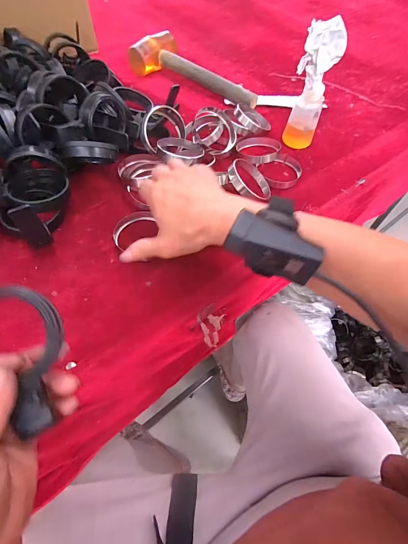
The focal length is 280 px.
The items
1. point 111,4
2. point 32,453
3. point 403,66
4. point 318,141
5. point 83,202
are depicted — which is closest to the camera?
point 32,453

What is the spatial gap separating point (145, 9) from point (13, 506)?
114.1cm

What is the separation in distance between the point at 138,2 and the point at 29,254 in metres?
0.95

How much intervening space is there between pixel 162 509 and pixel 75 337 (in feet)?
0.74

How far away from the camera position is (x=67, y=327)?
0.30 m

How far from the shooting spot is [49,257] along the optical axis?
0.34m

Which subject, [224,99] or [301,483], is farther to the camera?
[224,99]

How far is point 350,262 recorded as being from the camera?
21.9cm

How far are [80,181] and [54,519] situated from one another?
0.42m

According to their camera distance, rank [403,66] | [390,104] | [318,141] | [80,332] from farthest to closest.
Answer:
[403,66]
[390,104]
[318,141]
[80,332]

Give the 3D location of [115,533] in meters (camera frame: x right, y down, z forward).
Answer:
(-0.096, 0.285, 0.307)

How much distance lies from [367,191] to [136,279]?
38.1cm

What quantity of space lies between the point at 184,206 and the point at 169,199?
1.8 centimetres

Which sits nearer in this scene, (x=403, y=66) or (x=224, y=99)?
(x=224, y=99)

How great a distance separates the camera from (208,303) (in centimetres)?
32.7

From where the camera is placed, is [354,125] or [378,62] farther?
[378,62]

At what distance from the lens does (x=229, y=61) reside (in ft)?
2.25

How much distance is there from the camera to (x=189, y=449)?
33.30 inches

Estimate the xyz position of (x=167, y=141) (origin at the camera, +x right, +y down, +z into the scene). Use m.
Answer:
(-0.055, -0.196, 0.422)

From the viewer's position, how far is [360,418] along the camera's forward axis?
1.164 feet

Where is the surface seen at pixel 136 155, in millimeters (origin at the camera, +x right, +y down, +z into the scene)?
(-105, -181, 439)

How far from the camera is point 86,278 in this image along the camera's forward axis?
33.6cm

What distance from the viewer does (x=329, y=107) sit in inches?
22.70
